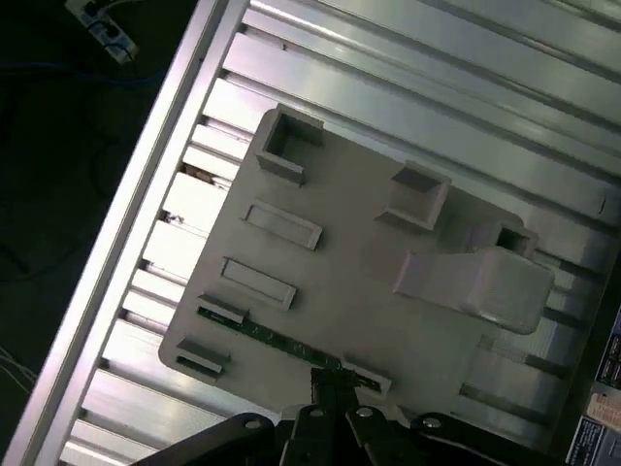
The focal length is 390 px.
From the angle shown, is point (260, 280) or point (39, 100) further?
point (39, 100)

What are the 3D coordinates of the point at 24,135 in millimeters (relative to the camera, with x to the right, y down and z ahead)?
(-822, -299, 1100)

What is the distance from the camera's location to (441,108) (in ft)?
0.99

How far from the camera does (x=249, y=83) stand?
300mm

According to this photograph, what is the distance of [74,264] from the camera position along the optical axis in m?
1.10

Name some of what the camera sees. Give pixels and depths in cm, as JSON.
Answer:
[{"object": "grey holder plate", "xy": [349, 252], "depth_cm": 28.6}]

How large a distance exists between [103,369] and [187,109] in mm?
207

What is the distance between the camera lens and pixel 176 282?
29.2 cm

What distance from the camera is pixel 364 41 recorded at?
0.991 ft

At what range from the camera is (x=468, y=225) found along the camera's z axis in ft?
0.95

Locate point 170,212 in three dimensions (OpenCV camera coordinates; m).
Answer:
(-0.106, -0.020, 0.293)

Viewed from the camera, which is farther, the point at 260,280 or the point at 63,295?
the point at 63,295

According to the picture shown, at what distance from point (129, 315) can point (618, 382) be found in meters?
0.35

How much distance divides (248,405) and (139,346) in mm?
93

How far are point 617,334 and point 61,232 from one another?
4.097 feet

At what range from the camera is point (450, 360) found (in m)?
0.29

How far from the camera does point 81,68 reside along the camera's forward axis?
110.8 cm

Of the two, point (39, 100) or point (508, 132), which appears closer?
point (508, 132)
